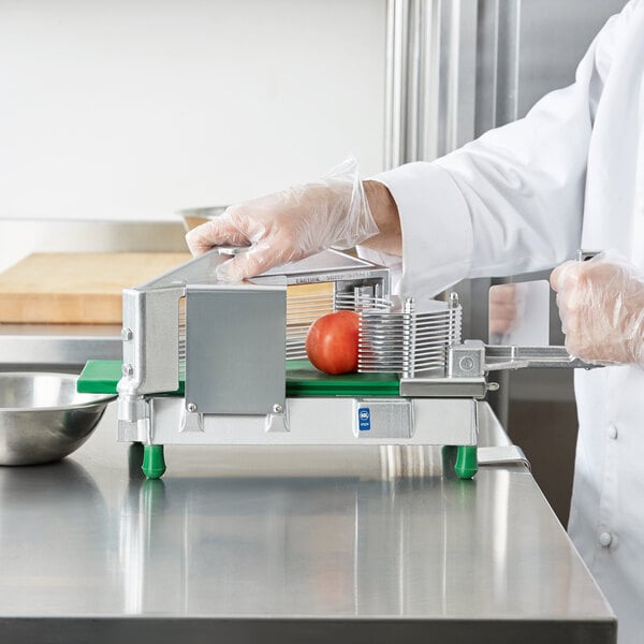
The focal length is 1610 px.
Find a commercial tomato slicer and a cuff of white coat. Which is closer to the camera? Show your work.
Commercial tomato slicer: pixel (272, 378), depth ≈ 160.0 cm
Cuff of white coat: pixel (429, 228), depth ≈ 193.2 cm
Depths: 160.0 < 193.2
Answer: commercial tomato slicer
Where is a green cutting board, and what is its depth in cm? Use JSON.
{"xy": [295, 382], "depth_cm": 161.9}
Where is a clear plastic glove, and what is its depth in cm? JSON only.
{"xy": [289, 223], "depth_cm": 174.1}
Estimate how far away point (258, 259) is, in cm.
169.1
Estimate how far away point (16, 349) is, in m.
2.501
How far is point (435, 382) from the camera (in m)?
1.619
